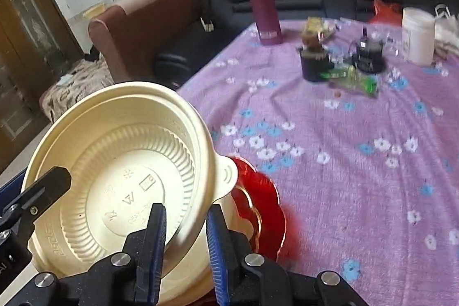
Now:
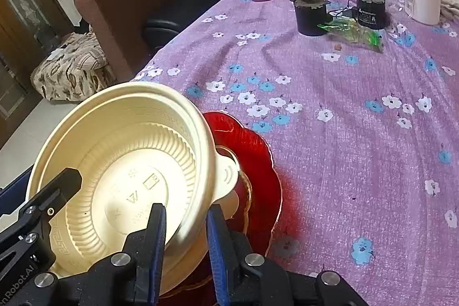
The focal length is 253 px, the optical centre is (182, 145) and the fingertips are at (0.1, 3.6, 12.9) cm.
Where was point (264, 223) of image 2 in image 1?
[271, 248]
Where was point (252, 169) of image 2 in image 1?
[261, 204]
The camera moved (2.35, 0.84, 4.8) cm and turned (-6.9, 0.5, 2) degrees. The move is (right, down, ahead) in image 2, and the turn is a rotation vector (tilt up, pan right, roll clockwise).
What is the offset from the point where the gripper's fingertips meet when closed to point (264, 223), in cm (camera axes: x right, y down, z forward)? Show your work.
Match in image 1: (271, 248)
Lens distortion: too large to triangulate
Estimated depth ≈ 16.9 cm
Right of the camera ≈ 5.9 cm
Down from the camera ≈ 5.6 cm
From the fingertips = (right, down, depth) - fingertips = (5.9, 5.6, 16.9) - (0.1, 3.6, 12.9) = (5.8, 2.0, 4.0) cm
Between the fingers? no
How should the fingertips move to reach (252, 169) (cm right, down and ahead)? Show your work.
Match in image 1: (261, 204)
Lens distortion: small
With the camera's turn undone = (261, 204) rotated by (6.9, -0.5, -2) degrees = (258, 170)
Disparity in x = 258 - 252 = 6 px, too small to triangulate
Estimated depth ≈ 20.6 cm
Right of the camera ≈ 5.9 cm
Down from the camera ≈ 2.1 cm
From the fingertips = (right, down, depth) - fingertips = (5.9, 2.1, 20.6) - (0.1, 3.6, 12.9) = (5.8, -1.5, 7.7) cm
Between the fingers? no
